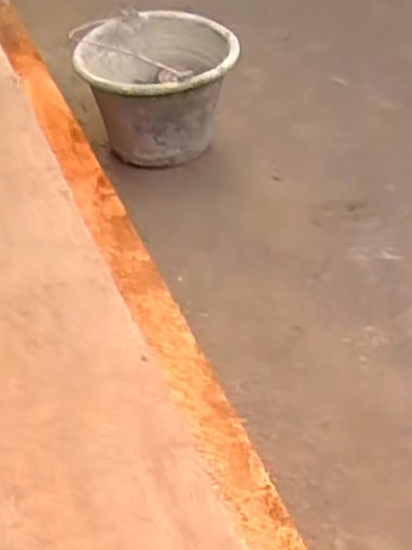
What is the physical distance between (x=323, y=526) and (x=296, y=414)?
14.5cm

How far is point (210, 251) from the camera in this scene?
1.106 metres

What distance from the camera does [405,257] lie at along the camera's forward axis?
3.626 feet

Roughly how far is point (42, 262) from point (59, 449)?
25.5 cm

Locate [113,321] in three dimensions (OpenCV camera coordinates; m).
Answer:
(-0.096, 0.048, 0.786)

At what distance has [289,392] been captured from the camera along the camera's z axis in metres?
0.923

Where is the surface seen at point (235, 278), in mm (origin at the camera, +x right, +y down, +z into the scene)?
(40, 6, 1069)

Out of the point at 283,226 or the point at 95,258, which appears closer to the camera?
the point at 95,258

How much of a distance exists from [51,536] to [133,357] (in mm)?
208

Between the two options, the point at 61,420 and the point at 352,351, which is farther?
the point at 352,351

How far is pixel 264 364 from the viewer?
3.190 feet

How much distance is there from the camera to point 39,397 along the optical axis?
2.277ft

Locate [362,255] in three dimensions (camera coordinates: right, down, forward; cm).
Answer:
(22.4, -2.7, 111.2)

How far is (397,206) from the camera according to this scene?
47.97 inches

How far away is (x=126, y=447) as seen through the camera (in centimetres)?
65.4

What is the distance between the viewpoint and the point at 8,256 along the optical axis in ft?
2.771

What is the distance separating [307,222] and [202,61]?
0.353 meters

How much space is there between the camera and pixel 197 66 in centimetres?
132.4

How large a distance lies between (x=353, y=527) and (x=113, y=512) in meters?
0.297

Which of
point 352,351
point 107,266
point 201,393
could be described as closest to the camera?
point 201,393

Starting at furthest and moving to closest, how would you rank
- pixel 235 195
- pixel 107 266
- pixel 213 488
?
pixel 235 195 → pixel 107 266 → pixel 213 488

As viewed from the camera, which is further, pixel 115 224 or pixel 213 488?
pixel 115 224

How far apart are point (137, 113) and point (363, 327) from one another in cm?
47.3
